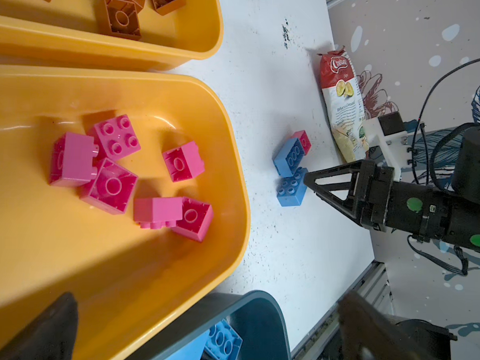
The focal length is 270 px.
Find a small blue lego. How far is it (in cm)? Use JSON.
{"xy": [223, 343], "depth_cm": 27.7}
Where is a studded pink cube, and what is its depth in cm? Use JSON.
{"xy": [109, 190], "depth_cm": 21.5}
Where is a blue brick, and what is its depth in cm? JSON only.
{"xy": [290, 155], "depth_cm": 43.2}
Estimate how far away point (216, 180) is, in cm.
27.7
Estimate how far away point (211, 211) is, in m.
0.267
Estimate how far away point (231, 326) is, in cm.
29.7
